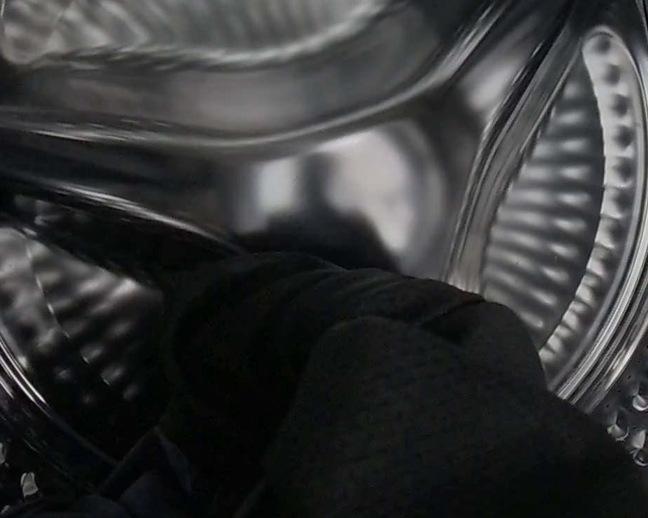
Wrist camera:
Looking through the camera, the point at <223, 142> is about 13.7 cm away.
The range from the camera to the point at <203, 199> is 14.3 cm.
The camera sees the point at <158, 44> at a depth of 13.5 cm.
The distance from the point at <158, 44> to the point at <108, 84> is 2.8 cm.
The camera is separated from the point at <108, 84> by 13.6 cm.
